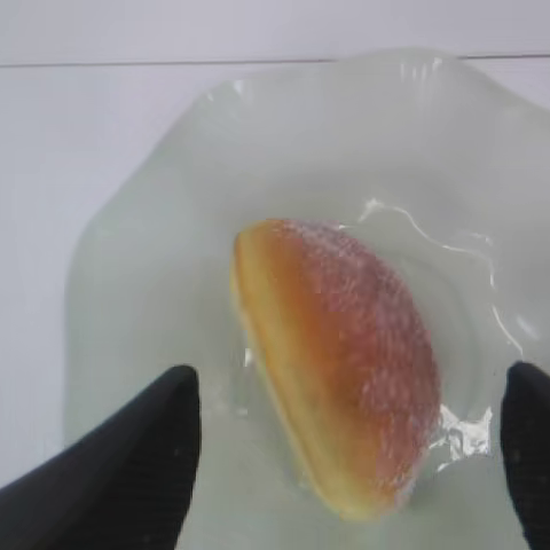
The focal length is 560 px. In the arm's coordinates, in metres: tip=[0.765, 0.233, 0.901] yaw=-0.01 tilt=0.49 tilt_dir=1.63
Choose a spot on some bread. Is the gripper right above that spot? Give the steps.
Bread: at (339, 361)
Going straight down, the gripper lands at: (352, 391)
Offset right in the picture ≈ -0.004 m
Offset up in the picture ≈ 0.008 m
Picture right, in the arm's axes = (cos(yaw), sin(yaw)) = (cos(-0.01), sin(-0.01)) = (1.000, -0.010)
Picture up, in the arm's axes = (-sin(yaw), cos(yaw)) = (0.010, 1.000)
Move = offset right * picture right + offset up * picture up = -0.004 * (1.000, -0.010) + 0.008 * (0.010, 1.000) = (-0.004, 0.008) m
New position = tip + move = (0.765, 0.233) + (-0.004, 0.008) = (0.761, 0.241) m
Length of the move = sqrt((-0.004)^2 + 0.008^2) = 0.009 m
Lined up (within 0.02 m)? 0.009 < 0.02, so yes
